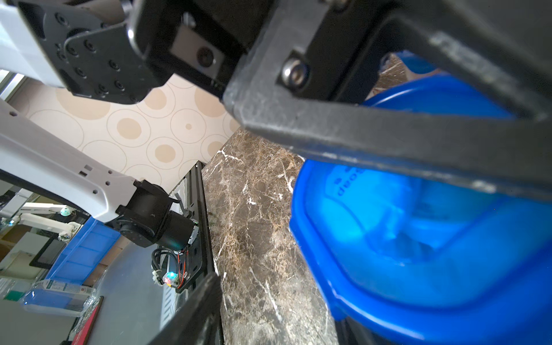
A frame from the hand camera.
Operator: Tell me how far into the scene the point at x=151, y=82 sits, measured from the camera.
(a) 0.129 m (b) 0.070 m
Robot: a
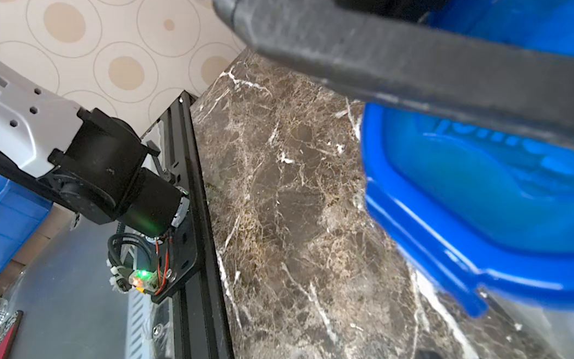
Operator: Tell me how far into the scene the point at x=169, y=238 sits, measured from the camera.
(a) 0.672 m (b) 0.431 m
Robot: b
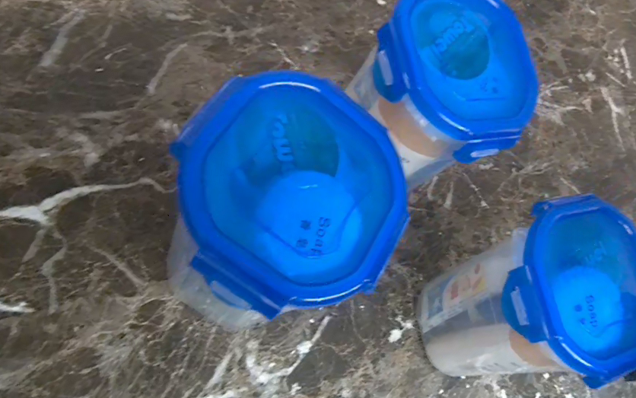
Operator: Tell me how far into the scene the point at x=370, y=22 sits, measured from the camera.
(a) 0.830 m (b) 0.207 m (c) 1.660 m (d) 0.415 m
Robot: d
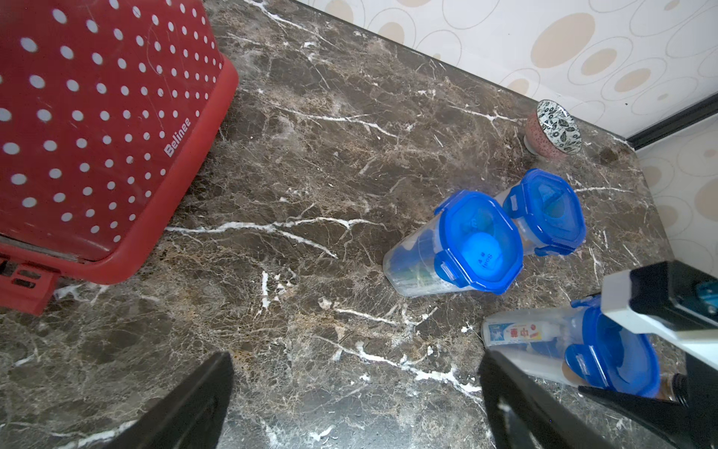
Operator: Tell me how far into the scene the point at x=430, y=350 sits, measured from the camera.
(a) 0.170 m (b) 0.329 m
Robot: b
